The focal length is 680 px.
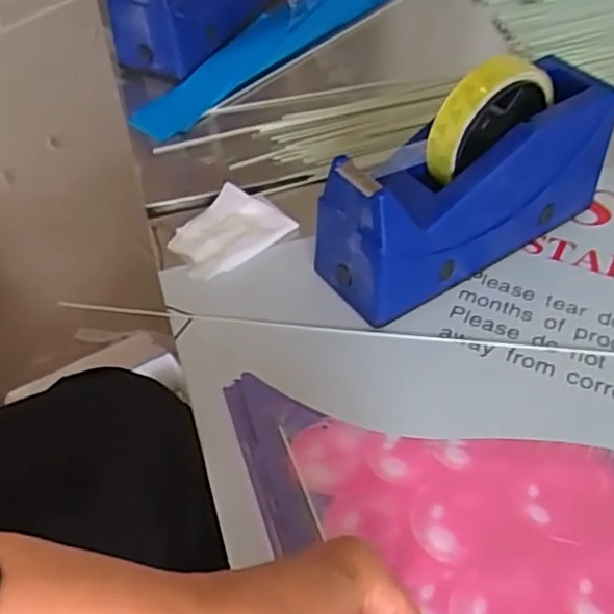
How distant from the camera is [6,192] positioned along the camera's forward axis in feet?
4.101

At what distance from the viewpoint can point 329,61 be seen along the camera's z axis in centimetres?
64.4

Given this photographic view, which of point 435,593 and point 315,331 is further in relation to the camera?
point 315,331

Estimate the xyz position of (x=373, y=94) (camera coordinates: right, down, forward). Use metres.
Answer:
(0.058, -0.185, 0.601)

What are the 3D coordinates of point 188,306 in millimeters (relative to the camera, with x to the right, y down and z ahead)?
(-78, 0, 452)

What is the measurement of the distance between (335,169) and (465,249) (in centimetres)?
10.1

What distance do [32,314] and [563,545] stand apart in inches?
39.81

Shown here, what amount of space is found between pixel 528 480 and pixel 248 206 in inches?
10.77

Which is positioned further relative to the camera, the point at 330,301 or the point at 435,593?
the point at 330,301

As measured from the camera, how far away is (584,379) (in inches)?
15.92

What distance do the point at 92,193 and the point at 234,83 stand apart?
28.93 inches

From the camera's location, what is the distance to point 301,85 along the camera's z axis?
2.021 feet

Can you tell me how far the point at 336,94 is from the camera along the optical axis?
0.603m

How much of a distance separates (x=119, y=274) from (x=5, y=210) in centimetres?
26.5

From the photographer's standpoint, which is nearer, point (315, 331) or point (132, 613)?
point (132, 613)

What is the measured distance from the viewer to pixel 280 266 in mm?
476

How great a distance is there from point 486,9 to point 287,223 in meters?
0.363

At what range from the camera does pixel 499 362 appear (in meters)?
0.417

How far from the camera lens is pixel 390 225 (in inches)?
15.15

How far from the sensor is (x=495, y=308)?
442 millimetres

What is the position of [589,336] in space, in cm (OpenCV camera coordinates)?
(17.7, 1.9, 42.5)

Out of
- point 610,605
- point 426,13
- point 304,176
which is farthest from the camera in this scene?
point 426,13

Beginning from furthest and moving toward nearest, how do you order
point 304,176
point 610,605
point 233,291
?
point 304,176 > point 233,291 > point 610,605
